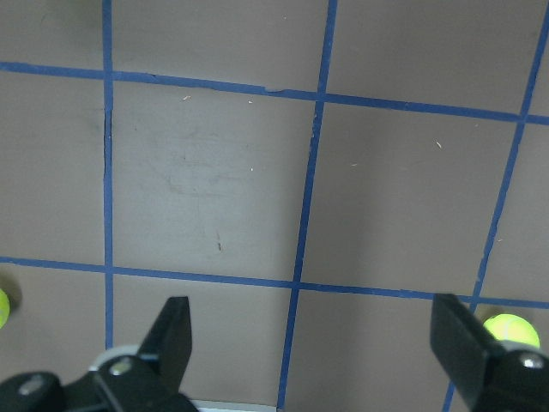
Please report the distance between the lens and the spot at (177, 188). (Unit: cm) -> About 48.2 cm
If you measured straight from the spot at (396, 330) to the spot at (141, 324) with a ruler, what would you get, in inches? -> About 13.4 in
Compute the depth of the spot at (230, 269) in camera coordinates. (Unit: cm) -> About 51.2 cm
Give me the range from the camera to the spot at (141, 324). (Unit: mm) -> About 531 mm
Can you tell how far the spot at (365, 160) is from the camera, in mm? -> About 478 mm
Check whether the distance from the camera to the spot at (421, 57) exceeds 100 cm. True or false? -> False
